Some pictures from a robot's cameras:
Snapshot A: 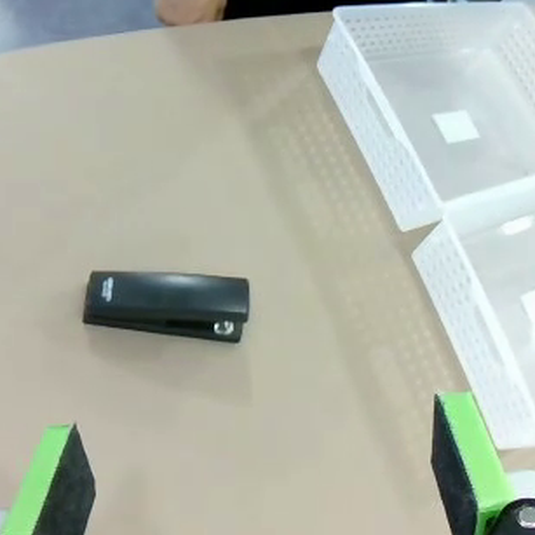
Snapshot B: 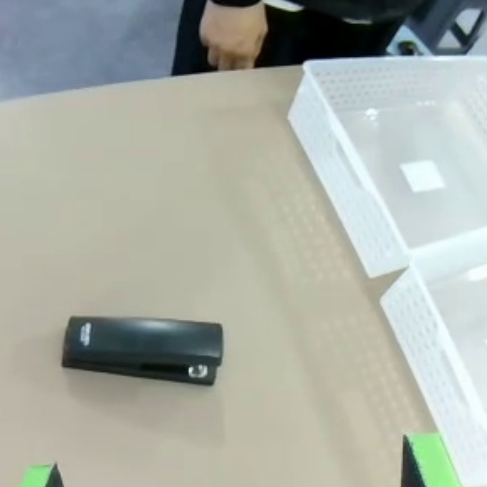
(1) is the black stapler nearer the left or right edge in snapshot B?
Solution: left
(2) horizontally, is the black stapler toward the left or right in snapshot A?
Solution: left
